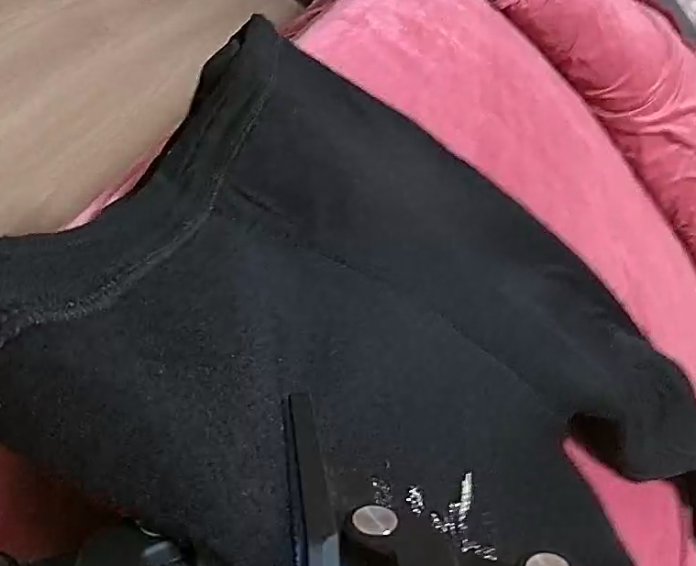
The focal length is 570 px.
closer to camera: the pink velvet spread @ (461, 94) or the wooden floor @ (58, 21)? pink velvet spread
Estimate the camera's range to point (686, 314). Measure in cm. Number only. 92.6
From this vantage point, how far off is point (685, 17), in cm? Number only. 150.0
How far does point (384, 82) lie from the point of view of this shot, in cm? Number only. 48.9
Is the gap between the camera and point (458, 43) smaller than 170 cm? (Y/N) Y.
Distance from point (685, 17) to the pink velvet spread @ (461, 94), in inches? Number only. 60.3
